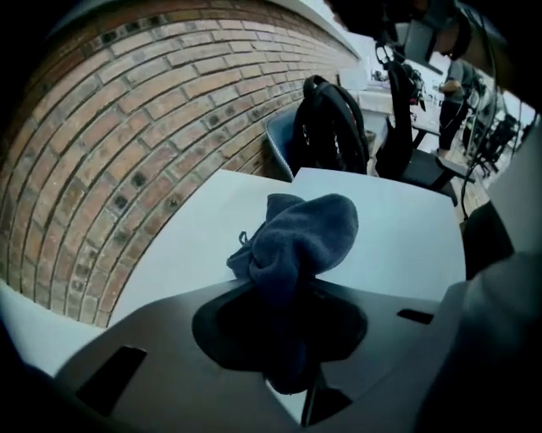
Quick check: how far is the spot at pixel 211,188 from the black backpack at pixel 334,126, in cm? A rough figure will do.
47 centimetres
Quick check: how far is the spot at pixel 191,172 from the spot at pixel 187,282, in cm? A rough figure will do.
31 centimetres
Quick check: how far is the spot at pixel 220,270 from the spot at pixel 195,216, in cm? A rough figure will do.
18 centimetres
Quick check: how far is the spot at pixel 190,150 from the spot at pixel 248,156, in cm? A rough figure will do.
23 centimetres
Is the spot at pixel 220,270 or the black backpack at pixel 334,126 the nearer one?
the spot at pixel 220,270
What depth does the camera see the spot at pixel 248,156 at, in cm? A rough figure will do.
49 centimetres
